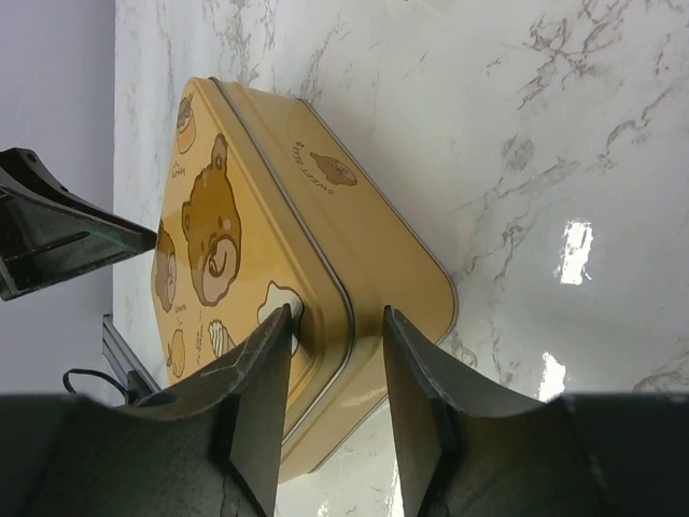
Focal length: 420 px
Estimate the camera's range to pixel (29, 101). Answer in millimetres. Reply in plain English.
The estimated depth of pixel (29, 101) from the camera is 627 millimeters.
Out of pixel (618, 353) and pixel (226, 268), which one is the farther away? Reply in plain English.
Comparing pixel (226, 268) and pixel (618, 353), the more distant object is pixel (226, 268).
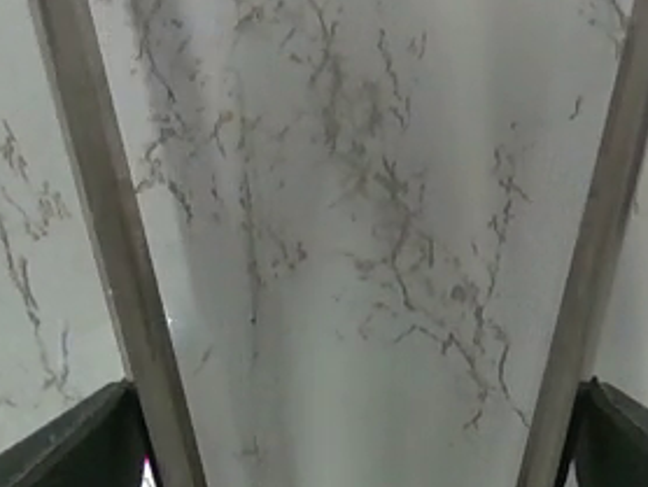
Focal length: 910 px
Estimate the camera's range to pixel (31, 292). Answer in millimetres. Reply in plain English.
The estimated depth of pixel (31, 292) from the camera is 167 millimeters.
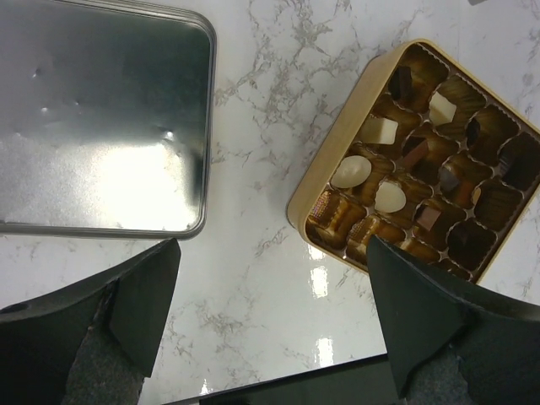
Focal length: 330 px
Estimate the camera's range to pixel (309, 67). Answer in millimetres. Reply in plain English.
The estimated depth of pixel (309, 67) from the camera is 289 millimeters.
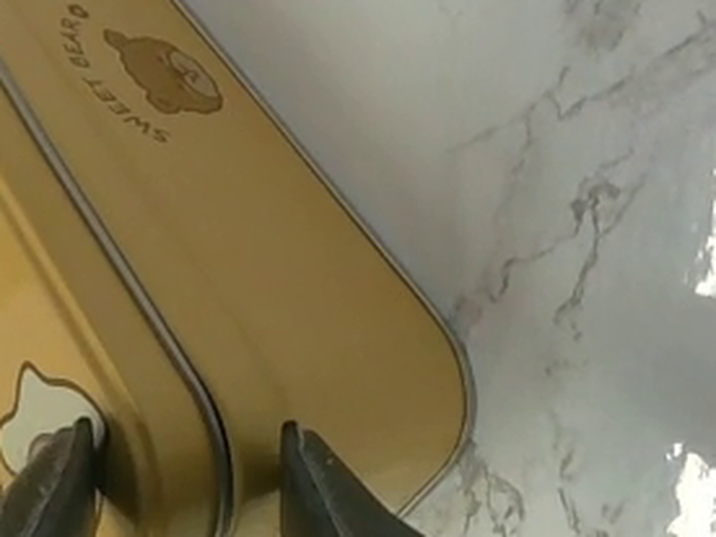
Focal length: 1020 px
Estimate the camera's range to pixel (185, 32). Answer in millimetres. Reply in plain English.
The estimated depth of pixel (185, 32) from the camera is 218 millimeters.
